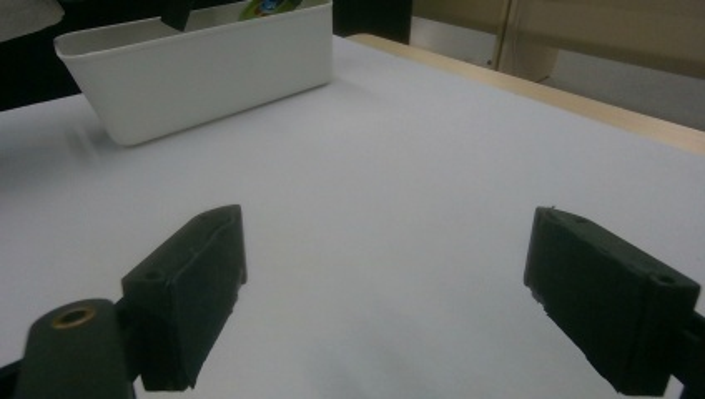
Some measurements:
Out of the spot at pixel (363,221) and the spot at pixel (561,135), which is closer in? That's the spot at pixel (363,221).
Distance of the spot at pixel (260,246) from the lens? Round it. 0.26 meters, roughly.
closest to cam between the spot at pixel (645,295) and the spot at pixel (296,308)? The spot at pixel (645,295) is in front.
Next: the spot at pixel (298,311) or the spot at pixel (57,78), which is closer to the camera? I'd say the spot at pixel (298,311).
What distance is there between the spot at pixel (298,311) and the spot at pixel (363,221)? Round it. Just about 0.09 meters.
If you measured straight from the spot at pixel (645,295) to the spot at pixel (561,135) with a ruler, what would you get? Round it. They're about 0.34 meters apart.
